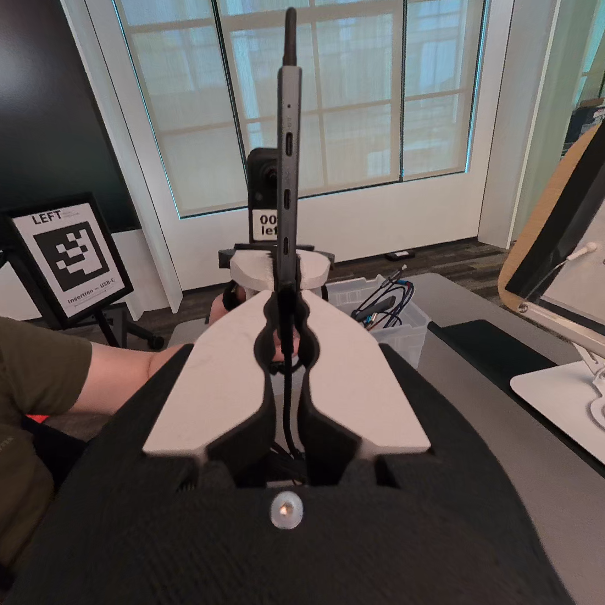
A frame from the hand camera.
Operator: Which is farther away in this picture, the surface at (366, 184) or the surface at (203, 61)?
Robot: the surface at (366, 184)
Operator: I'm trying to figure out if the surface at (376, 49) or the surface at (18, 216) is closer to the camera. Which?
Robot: the surface at (18, 216)
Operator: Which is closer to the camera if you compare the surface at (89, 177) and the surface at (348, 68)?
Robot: the surface at (89, 177)
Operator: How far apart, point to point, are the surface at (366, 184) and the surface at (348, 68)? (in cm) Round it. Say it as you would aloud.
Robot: ninety-seven centimetres
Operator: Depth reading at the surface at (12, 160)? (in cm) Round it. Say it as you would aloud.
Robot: one hundred twelve centimetres
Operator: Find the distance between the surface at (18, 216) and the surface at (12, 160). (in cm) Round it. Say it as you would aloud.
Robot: eighty centimetres
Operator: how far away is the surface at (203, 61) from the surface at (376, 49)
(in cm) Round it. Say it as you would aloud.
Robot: one hundred forty-nine centimetres
